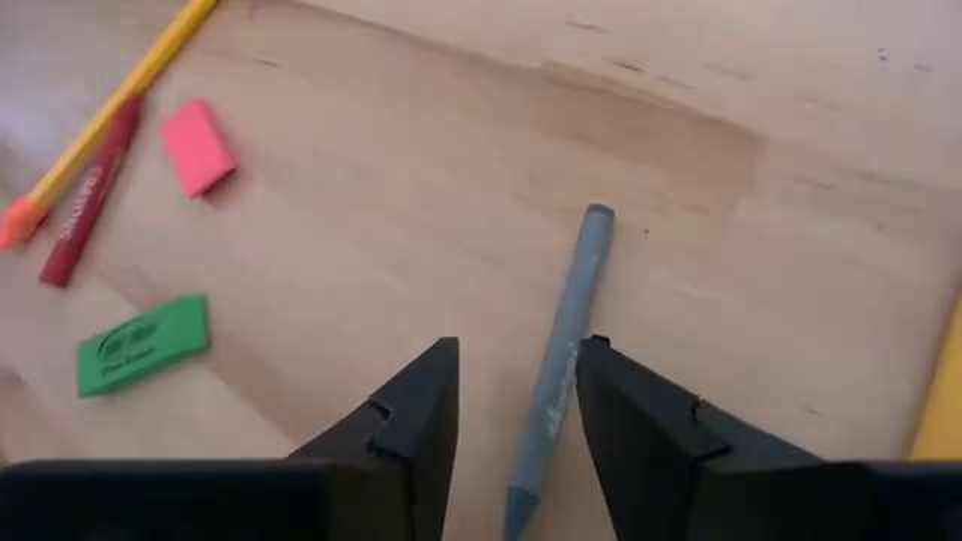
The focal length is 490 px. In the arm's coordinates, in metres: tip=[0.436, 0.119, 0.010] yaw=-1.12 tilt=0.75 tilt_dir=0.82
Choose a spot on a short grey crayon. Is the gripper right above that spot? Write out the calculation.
Short grey crayon: pixel (559, 356)
Going straight down, the gripper lands at: (541, 368)
Gap right in the image ≈ 0.005 m
Gap up in the image ≈ 0.003 m
Image right, in the arm's axes = (cos(yaw), sin(yaw)) = (cos(-1.12), sin(-1.12)) = (0.436, -0.900)
Image up, in the arm's axes = (-sin(yaw), cos(yaw)) = (0.900, 0.436)
Move = gap right · image right + gap up · image up = 0.005 · (0.436, -0.900) + 0.003 · (0.900, 0.436) = (0.005, -0.003) m
Goal = tip + move = (0.436, 0.119) + (0.005, -0.003) = (0.441, 0.116) m
Length of the move = √(0.005² + (-0.003)²) = 0.006 m
Lined up (within 0.02 m)? 0.006 < 0.02, so yes
